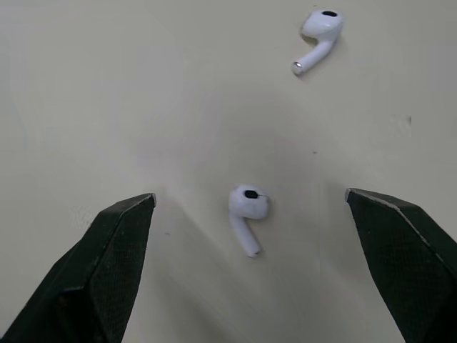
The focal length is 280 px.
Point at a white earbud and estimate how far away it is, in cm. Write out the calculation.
Location: (248, 204)
Opposite edges: (248, 186), (248, 256)
Span in pixels = 256 - 186 = 70 px
Actual span ≈ 2.8 cm
Distance = focal length * actual span / span in pixels = 280 * 2.8 / 70 = 11.2 cm
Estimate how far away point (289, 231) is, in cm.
11.4
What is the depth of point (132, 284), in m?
0.08
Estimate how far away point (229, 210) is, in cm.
11.6
